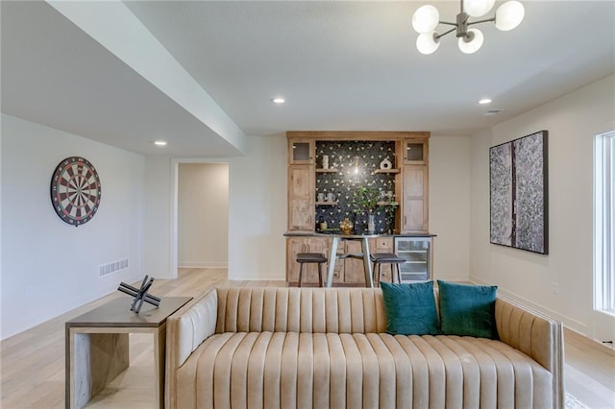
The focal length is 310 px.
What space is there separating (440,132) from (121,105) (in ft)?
15.5

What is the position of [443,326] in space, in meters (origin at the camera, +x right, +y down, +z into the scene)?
(0.97, 0.88, 2.26)

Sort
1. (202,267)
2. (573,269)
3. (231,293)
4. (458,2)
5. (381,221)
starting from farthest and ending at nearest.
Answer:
(202,267) → (381,221) → (573,269) → (231,293) → (458,2)

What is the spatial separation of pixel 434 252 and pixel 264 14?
16.3 ft

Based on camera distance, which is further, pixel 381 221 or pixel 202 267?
pixel 202 267

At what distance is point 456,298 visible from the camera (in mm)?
2279

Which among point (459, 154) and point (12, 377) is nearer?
point (12, 377)

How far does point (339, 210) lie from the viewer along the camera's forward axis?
18.6 feet

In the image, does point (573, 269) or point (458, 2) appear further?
point (573, 269)

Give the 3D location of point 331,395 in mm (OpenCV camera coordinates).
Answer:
(132, 1067, 1762)

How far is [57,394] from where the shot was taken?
228 centimetres

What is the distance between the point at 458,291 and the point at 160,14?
2751mm

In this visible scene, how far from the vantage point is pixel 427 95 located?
11.5 ft

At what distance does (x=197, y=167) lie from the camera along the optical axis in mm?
6824

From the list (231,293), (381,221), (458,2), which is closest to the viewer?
(458,2)

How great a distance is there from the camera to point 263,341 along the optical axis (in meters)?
2.06

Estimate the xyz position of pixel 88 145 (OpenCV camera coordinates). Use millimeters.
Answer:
(-3053, -825, 4398)

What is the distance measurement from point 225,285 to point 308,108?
318cm

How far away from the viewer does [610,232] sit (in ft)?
10.3

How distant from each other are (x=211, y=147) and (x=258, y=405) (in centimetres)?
389

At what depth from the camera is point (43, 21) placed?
149 cm

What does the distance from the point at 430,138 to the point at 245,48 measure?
4.26 metres

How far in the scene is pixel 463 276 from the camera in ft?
18.7
